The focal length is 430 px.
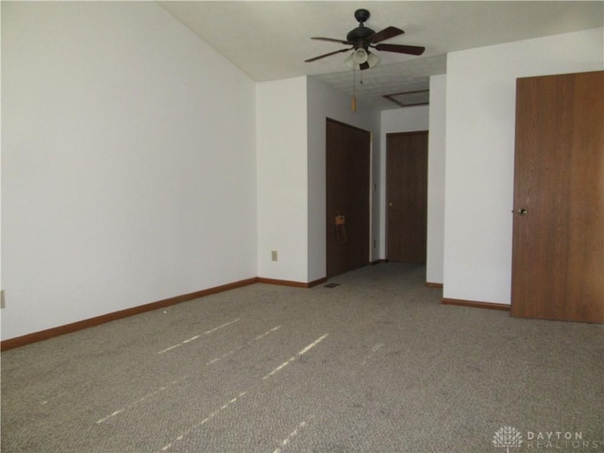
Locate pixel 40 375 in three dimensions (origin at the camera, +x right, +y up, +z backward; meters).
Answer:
(-1.48, -0.84, -2.41)

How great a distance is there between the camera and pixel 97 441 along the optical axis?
5.74 feet

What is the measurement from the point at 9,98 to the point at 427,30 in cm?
312

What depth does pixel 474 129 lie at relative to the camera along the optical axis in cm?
387

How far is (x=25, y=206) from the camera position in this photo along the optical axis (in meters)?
2.86

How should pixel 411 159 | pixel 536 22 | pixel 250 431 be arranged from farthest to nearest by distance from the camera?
pixel 411 159
pixel 536 22
pixel 250 431

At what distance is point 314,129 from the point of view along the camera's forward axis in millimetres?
4883

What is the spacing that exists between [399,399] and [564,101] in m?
2.76

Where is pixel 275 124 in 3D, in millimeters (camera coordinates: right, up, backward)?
(-313, 1192, -4957)

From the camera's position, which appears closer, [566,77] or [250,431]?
[250,431]

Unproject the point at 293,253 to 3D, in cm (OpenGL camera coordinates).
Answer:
(-9, -31, -487)

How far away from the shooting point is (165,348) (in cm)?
283

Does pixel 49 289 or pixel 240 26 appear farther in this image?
pixel 240 26

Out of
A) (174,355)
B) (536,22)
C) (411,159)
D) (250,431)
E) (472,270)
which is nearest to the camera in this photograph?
(250,431)

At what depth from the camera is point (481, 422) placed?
188 centimetres

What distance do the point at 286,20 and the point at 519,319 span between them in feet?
10.3

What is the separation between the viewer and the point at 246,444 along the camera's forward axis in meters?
1.71

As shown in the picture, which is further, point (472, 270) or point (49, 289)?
point (472, 270)

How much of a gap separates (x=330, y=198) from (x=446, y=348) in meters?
2.77

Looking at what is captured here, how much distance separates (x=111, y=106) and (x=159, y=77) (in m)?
0.61

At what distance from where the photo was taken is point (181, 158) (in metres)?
4.05

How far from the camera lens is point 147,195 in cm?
371

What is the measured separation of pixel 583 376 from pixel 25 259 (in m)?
3.51
